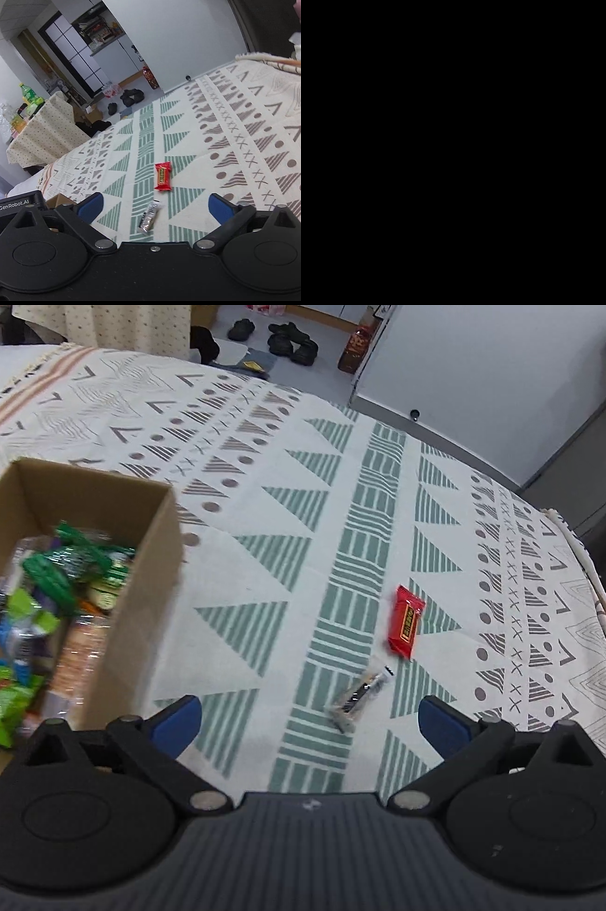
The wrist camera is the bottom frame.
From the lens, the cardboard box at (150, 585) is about 20.2 cm away.
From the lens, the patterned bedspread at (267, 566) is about 31.7 cm away.
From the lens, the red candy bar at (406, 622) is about 31.4 cm away.
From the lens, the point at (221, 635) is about 27.5 cm away.
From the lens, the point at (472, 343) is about 92.2 cm away.
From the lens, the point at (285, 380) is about 131.4 cm away.
